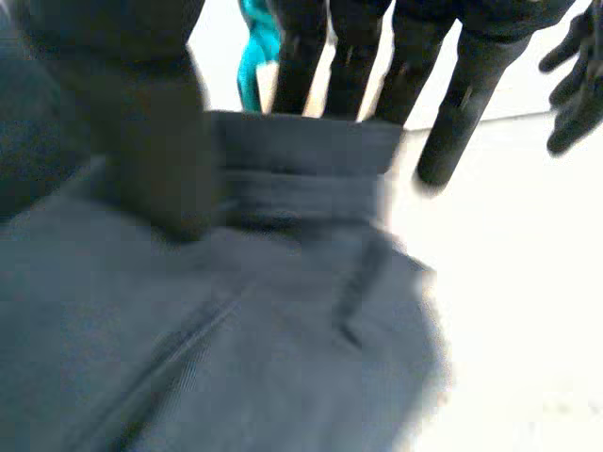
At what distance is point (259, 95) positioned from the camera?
1.336 ft

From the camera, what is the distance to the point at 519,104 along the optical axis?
2.654 feet

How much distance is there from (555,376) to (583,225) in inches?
10.86

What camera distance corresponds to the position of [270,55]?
16.48 inches

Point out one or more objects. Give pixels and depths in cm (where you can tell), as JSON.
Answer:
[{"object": "cloth", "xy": [236, 349]}, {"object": "table", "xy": [499, 283], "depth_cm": 64.5}]

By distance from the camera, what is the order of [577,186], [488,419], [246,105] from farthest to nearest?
[577,186], [488,419], [246,105]

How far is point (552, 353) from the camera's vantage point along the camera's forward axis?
0.569m

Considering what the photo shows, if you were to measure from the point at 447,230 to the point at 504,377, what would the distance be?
275mm

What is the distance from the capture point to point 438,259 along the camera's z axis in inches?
27.53

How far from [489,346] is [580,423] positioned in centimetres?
14.4

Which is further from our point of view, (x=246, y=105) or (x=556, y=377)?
(x=556, y=377)

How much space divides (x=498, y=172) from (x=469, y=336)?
35.0cm

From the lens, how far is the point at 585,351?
1.831 feet

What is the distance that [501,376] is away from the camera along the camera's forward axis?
22.56 inches

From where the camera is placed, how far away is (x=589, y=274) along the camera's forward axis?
611 mm

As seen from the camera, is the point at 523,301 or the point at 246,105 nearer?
the point at 246,105

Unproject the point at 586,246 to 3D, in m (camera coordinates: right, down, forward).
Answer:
(0.498, 0.040, 0.635)

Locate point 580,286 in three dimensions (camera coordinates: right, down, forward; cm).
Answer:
(46.6, 10.5, 60.5)
